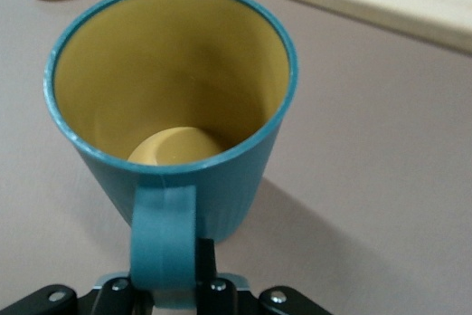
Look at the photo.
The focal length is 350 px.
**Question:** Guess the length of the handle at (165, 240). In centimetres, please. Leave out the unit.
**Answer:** 3

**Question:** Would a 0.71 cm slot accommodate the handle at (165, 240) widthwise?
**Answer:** Nope

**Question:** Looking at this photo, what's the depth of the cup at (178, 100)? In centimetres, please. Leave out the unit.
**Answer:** 18

